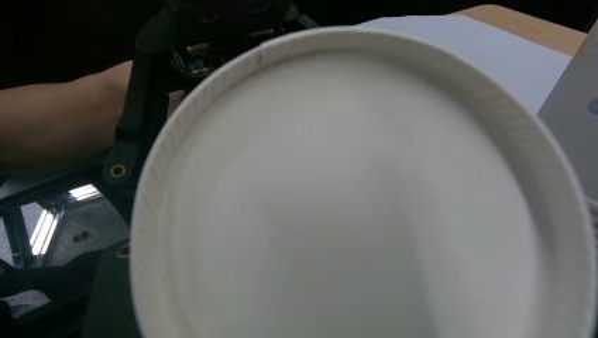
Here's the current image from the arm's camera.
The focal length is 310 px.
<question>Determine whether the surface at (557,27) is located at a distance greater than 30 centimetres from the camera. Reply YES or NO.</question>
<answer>YES</answer>
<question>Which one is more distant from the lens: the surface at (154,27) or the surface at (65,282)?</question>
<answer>surface at (65,282)</answer>
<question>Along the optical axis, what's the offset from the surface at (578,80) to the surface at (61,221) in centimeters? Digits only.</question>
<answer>112.5</answer>
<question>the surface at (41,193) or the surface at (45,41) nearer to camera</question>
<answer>surface at (41,193)</answer>
